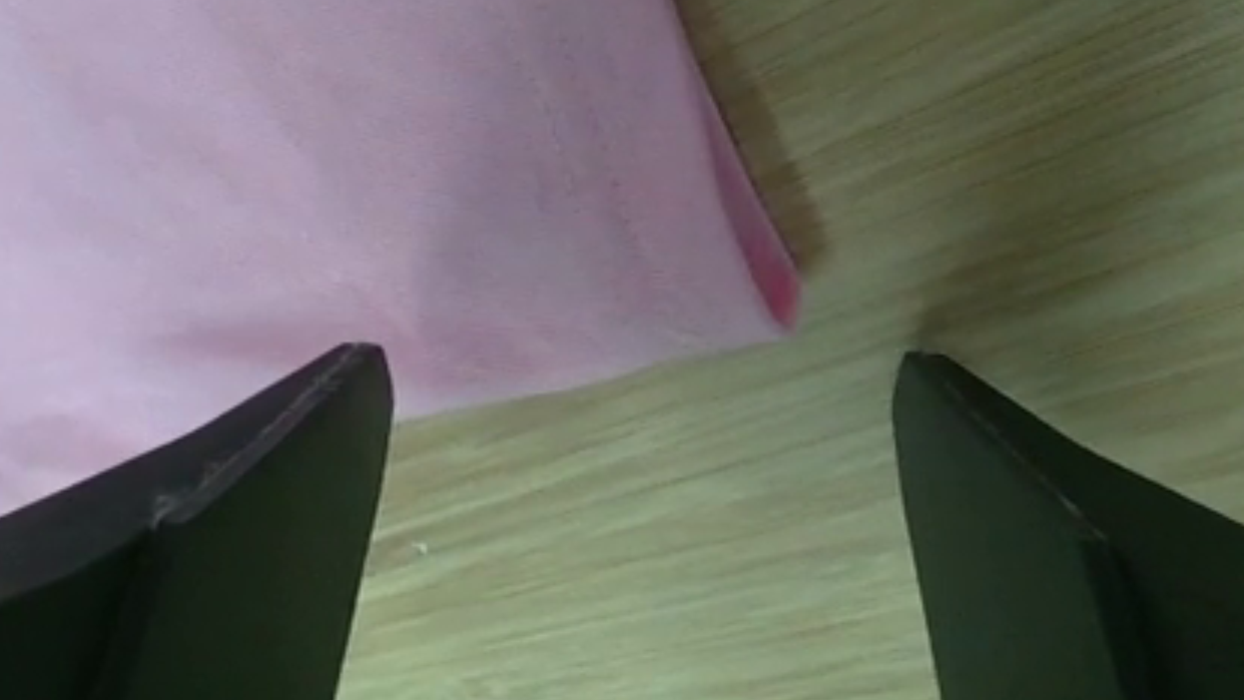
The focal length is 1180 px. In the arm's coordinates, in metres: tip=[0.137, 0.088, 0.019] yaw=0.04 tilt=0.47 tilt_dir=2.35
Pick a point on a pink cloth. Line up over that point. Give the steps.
Pink cloth: at (181, 7)
Spot straight below the gripper: (664, 331)
Error right in the picture ≈ -0.067 m
Error up in the picture ≈ 0.038 m
Picture right, in the arm's axes = (cos(yaw), sin(yaw)) = (cos(0.04), sin(0.04)) = (0.999, 0.040)
Picture up, in the arm's axes = (-sin(yaw), cos(yaw)) = (-0.040, 0.999)
Move = error right × picture right + error up × picture up = -0.067 × (0.999, 0.040) + 0.038 × (-0.040, 0.999) = (-0.068, 0.035) m
Target = tip + move = (0.137, 0.088) + (-0.068, 0.035) = (0.069, 0.123) m
Distance to move = √((-0.068)² + 0.035²) = 0.076 m
Already lined up (within 0.02 m)? 0.076 ≥ 0.02, so no
